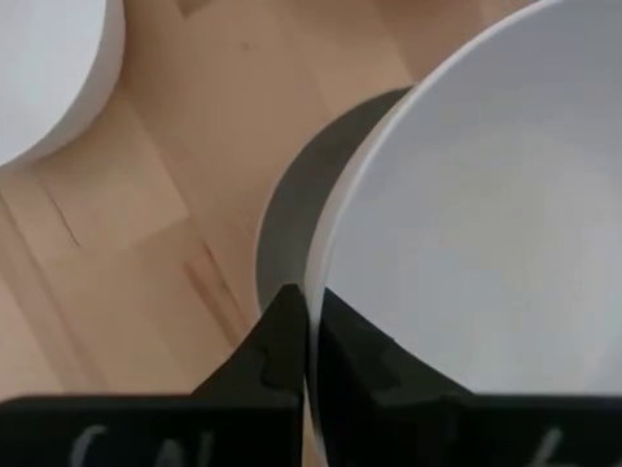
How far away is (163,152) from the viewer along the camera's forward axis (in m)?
0.226

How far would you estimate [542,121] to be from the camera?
11.7 cm

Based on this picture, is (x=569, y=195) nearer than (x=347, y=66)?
Yes

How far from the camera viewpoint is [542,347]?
0.138 metres

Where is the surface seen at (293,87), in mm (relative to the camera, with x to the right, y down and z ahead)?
(-10, -79, 226)

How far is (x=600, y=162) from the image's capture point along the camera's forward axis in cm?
12.7

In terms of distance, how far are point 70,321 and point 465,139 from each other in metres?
0.229

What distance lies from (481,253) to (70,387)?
237mm

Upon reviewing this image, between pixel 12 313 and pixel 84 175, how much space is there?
0.093m

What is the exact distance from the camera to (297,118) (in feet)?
0.747

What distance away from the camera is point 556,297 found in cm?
13.7

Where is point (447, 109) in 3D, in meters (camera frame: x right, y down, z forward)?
(0.033, -0.030, 0.106)

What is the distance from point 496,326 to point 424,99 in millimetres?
75

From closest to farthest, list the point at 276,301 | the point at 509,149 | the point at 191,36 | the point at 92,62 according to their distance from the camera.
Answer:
the point at 276,301 → the point at 509,149 → the point at 92,62 → the point at 191,36

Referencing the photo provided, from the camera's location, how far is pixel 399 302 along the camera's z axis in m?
0.119

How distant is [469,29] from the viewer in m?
0.228

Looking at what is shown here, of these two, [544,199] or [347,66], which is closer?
[544,199]

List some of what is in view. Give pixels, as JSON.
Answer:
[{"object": "grey bowl", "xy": [293, 222]}]
